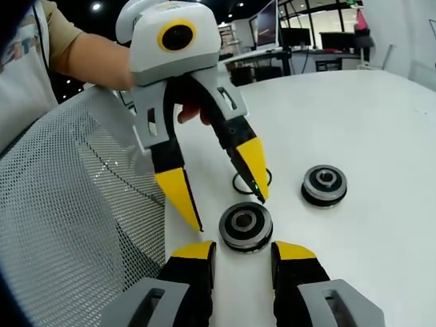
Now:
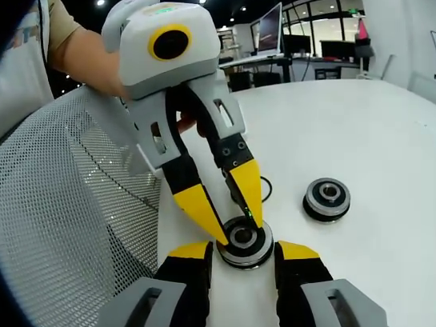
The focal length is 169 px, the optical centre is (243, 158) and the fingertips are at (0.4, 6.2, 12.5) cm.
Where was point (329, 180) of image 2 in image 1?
[325, 166]
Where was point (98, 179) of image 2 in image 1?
[107, 179]
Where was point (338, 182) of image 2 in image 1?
[335, 168]
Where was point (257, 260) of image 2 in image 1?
[257, 243]
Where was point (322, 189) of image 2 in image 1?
[318, 176]
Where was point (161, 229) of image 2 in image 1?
[167, 226]
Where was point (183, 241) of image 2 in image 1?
[187, 239]
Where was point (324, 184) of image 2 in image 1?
[321, 170]
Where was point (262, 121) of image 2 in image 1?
[262, 113]
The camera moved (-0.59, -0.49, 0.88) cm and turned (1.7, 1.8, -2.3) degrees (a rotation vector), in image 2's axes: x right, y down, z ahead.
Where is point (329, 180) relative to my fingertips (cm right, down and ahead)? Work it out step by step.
Same point in image 1: (325, 166)
Lens distortion: significant, but it mostly cancels in the depth
Corrected for the turn = (325, 166) rotated by (-1.7, -1.8, 2.3) degrees = (318, 174)
Parallax in x = 318 - 329 = -11 px
Pixels from centre = 318 - 243 = 75 px
Depth = (focal length * move right - pixels from centre * move ahead) / parallax = (169 * (-0.59) - 75 * 0.88) / (-11) = (-99.71 - 66) / (-11) = -165.71 / (-11) = 15.1 cm
Right of the camera: about 8.4 cm
Down from the camera: about 2.2 cm
Offset = (right, down, depth) - fingertips = (8.4, 2.2, 15.1) - (0.4, 6.2, 12.5) = (8.0, -4.0, 2.6) cm
Between the fingers? no
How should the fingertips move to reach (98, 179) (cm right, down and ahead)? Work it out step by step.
Same point in image 1: (107, 179)
Lens distortion: too large to triangulate
Estimated depth: about 19.8 cm
Right of the camera: about -23.4 cm
Down from the camera: about 3.4 cm
Offset = (right, down, depth) - fingertips = (-23.4, 3.4, 19.8) - (0.4, 6.2, 12.5) = (-23.8, -2.8, 7.3) cm
Between the fingers? no
